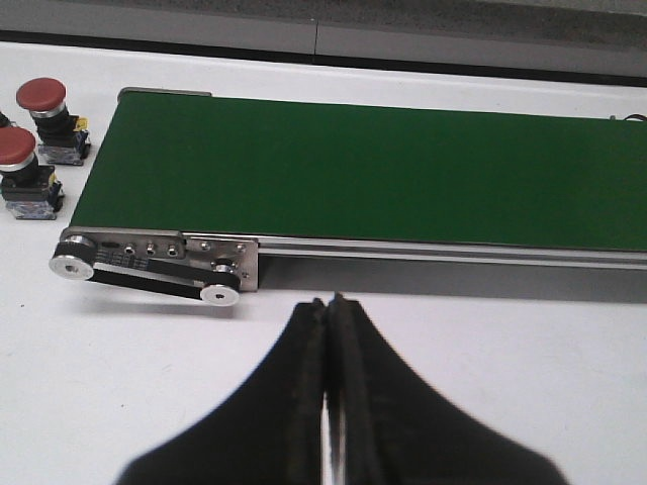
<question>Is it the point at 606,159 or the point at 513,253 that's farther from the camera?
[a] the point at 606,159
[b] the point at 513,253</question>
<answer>[a] the point at 606,159</answer>
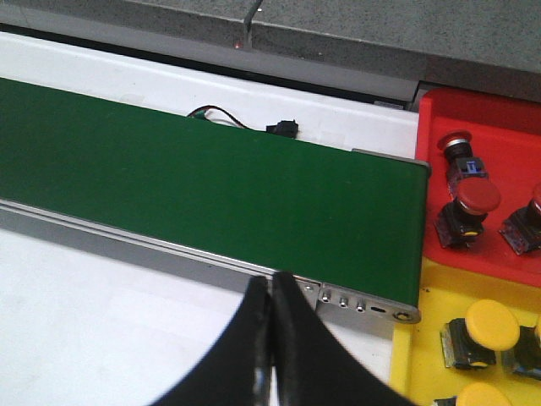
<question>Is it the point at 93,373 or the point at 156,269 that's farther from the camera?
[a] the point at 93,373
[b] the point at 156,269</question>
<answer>[b] the point at 156,269</answer>
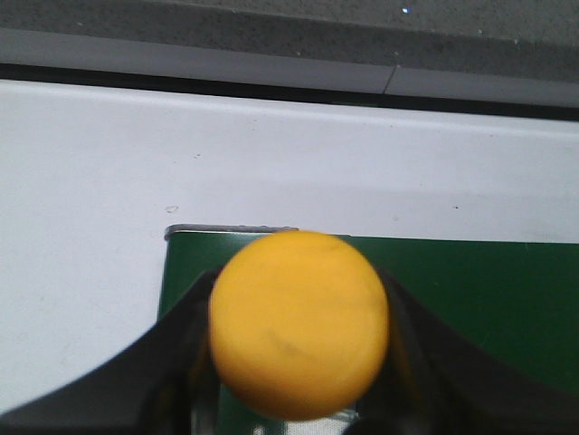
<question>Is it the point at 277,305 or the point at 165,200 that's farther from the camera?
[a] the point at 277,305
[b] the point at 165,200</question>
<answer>[b] the point at 165,200</answer>
